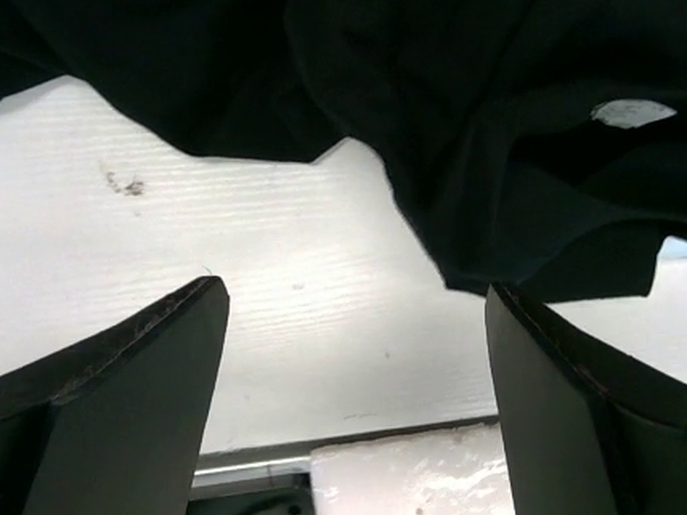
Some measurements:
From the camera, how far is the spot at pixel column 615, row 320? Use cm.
31.6 cm

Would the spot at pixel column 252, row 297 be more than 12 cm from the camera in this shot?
yes

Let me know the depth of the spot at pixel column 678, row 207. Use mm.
236 mm

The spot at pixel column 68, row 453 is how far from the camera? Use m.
0.080 m

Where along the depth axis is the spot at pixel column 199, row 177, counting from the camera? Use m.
0.285 m

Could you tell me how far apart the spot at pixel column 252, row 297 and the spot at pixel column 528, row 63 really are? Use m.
0.174 m

